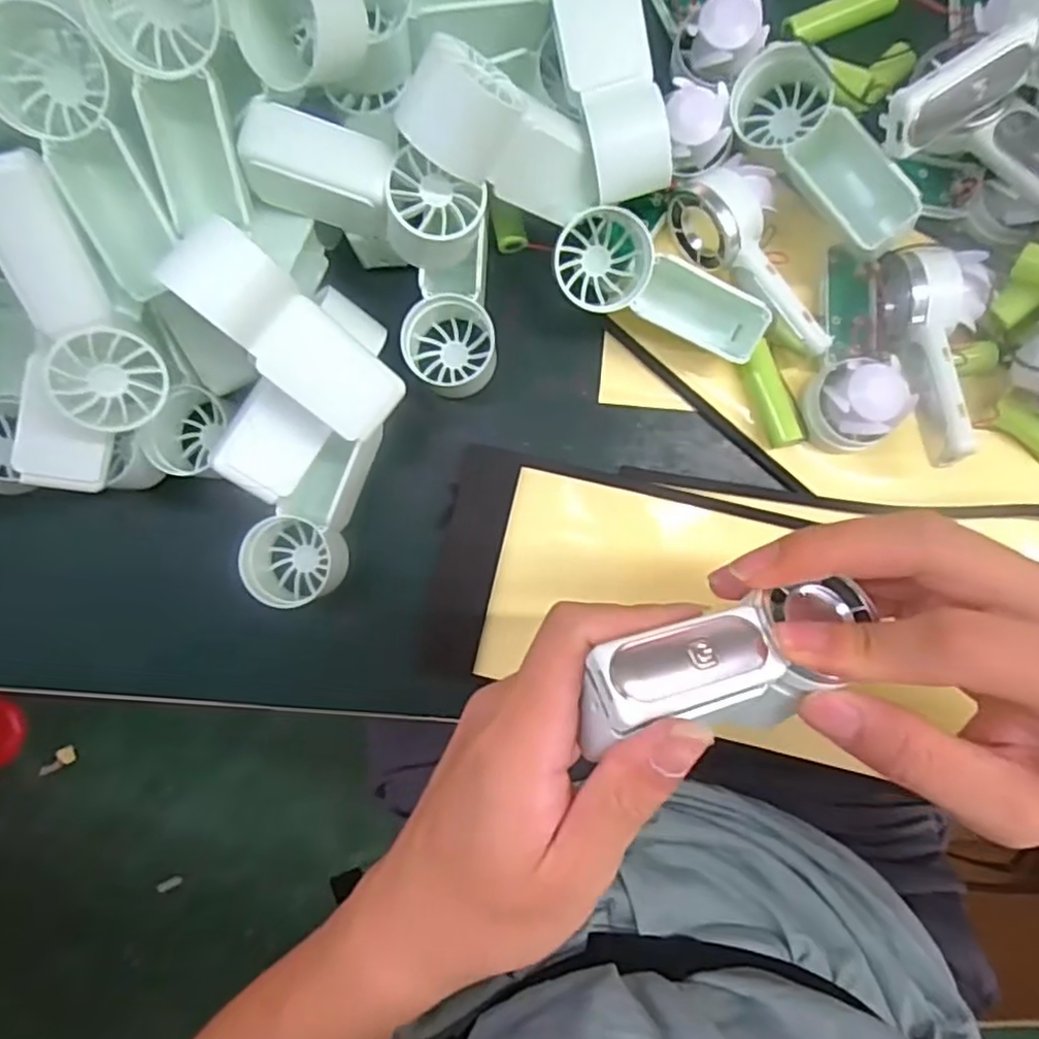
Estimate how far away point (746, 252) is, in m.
0.284
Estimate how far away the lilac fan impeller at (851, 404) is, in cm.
29.8
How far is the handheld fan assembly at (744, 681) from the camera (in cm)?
21.1
